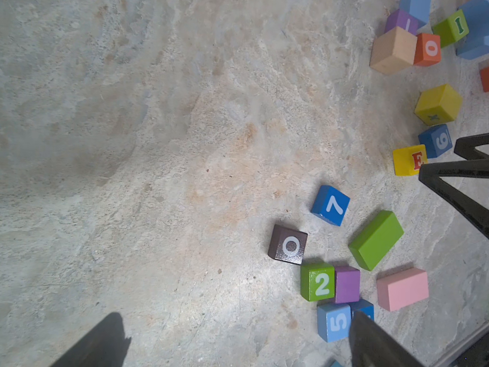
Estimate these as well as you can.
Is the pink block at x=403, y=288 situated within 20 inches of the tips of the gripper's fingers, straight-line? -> yes
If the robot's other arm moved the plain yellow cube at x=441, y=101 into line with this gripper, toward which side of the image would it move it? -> left
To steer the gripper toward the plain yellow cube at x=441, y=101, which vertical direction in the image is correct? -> up
